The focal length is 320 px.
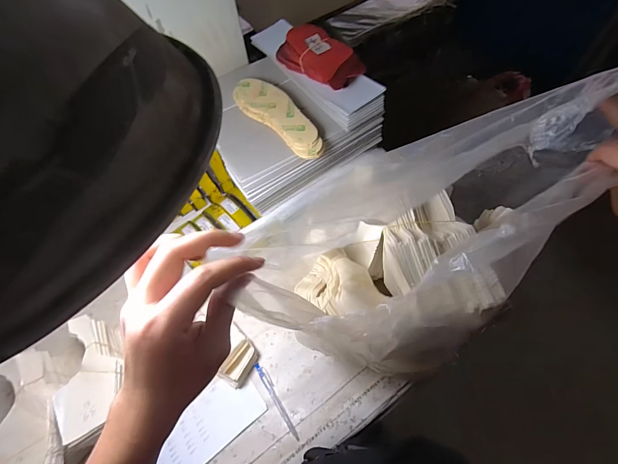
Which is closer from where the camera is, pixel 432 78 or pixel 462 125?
pixel 462 125

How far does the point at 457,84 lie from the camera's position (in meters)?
1.586

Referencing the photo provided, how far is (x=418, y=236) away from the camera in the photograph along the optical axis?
1.241ft

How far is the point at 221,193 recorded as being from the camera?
0.774 meters

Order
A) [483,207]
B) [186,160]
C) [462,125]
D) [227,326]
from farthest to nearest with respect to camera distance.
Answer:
[483,207], [462,125], [227,326], [186,160]

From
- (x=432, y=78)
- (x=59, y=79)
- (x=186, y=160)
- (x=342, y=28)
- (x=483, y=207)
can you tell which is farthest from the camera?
(x=432, y=78)

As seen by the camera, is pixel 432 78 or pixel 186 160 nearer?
pixel 186 160

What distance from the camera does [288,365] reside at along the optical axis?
0.600m

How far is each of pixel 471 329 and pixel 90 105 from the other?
1.297ft

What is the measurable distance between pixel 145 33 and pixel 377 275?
0.378 metres

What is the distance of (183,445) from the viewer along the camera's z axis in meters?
0.543

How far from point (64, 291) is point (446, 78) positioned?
179.8 centimetres

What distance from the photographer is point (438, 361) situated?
46.6 cm

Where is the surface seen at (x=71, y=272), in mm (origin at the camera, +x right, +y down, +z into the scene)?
(-96, 16, 131)

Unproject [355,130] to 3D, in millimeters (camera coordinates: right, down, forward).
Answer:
(93, -202, 646)

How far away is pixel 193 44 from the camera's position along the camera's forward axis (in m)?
0.662

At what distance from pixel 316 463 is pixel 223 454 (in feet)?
0.660

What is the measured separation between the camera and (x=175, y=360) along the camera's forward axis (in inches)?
8.67

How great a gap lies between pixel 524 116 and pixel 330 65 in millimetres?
370

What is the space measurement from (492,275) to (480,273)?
12 millimetres

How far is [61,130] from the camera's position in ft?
0.415

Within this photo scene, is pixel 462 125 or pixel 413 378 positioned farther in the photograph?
pixel 413 378

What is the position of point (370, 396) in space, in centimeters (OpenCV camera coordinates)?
(10.6, 28.5, 56.2)
